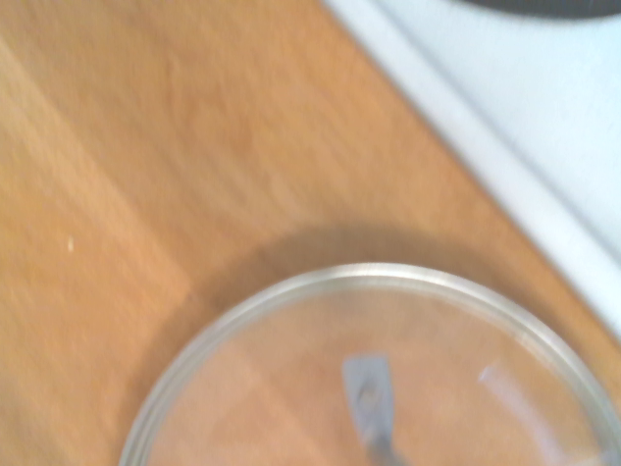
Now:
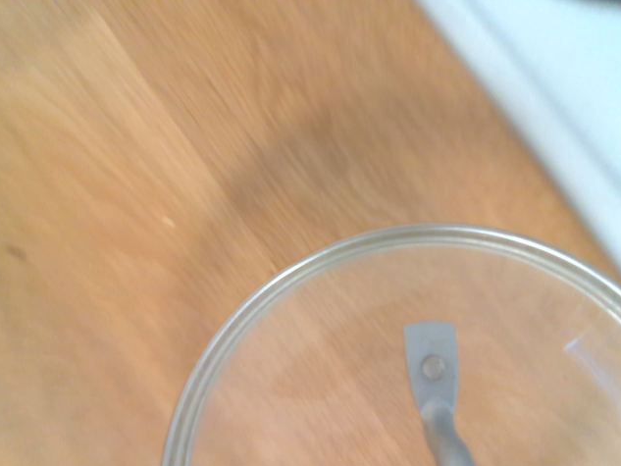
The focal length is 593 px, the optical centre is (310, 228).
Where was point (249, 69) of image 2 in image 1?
[162, 81]
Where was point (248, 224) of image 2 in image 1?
[162, 245]
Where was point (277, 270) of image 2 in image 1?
[197, 296]
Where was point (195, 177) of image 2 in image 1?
[103, 196]
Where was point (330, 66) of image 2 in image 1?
[248, 78]
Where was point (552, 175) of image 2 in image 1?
[481, 186]
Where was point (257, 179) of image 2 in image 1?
[172, 196]
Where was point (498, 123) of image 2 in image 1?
[424, 134]
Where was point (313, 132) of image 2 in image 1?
[232, 147]
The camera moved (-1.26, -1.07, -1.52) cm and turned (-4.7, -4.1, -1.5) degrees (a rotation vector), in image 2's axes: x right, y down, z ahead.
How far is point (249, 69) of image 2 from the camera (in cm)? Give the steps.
Same point in image 1: (162, 81)
Lens distortion: small
With the camera's turn undone = (162, 81) rotated by (4.7, 4.1, 1.5) degrees = (208, 27)
Parallax in y = 27 − 69 = -42 px
Pixels from centre = 27 − 228 = -201 px
Depth = (focal length × move down − pixels from centre × move ahead) ÷ parallax = (593 × (-1.07) − (-201) × (-1.52)) ÷ (-42) = (-634.51 − 305.52) ÷ (-42) = -940.03 ÷ (-42) = 22.4 cm
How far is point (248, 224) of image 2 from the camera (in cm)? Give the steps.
Same point in image 1: (162, 245)
Lens distortion: small
With the camera's turn undone = (162, 245) rotated by (4.7, 4.1, 1.5) degrees = (206, 193)
Parallax in x = 206 − 248 = -42 px
Pixels from centre = 206 − 310 = -104 px
Depth = (focal length × move right − pixels from centre × move ahead) ÷ parallax = (593 × (-1.26) − (-104) × (-1.52)) ÷ (-42) = (-747.18 − 158.08) ÷ (-42) = -905.26 ÷ (-42) = 21.6 cm
